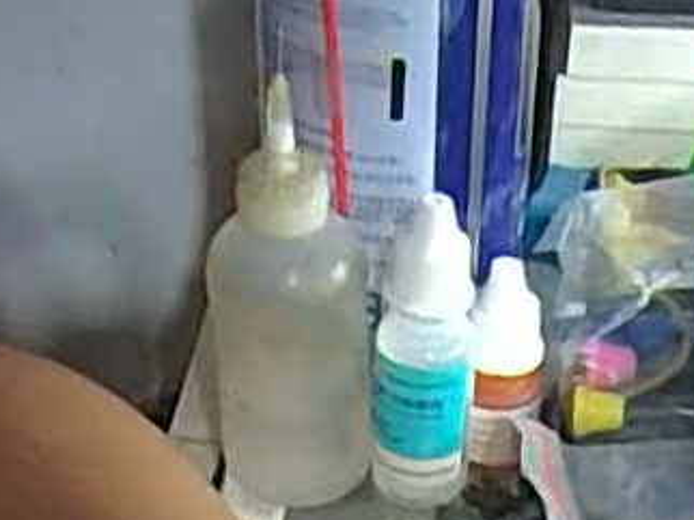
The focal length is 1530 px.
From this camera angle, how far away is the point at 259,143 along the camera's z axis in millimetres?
322

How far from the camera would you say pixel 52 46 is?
2.012 ft

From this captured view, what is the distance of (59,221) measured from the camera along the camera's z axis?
65.3cm

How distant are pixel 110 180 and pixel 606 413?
33.3 centimetres

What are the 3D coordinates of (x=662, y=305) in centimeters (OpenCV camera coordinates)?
(7.8, 1.1, 37.6)

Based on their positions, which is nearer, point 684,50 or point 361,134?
point 361,134

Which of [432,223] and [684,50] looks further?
[684,50]

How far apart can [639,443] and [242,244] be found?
10.3 cm

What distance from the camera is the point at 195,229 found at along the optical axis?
658mm

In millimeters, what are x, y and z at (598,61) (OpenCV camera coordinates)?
(73, -57, 445)

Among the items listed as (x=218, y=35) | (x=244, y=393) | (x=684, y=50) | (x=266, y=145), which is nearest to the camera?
(x=266, y=145)

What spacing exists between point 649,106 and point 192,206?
0.255m

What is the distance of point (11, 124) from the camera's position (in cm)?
63.4

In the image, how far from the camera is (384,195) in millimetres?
348

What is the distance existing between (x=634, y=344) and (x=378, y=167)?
0.257ft

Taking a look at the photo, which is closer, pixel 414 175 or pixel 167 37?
pixel 414 175

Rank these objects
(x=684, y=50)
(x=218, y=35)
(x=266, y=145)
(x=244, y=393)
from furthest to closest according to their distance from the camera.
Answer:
(x=218, y=35), (x=684, y=50), (x=244, y=393), (x=266, y=145)

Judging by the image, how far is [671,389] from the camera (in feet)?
1.177

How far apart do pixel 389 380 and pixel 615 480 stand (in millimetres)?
57

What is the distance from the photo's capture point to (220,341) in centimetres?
34.9

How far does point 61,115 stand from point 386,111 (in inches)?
12.68

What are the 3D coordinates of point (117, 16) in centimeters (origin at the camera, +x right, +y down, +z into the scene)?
(-8.8, -9.4, 60.4)

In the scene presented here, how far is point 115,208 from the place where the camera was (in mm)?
652
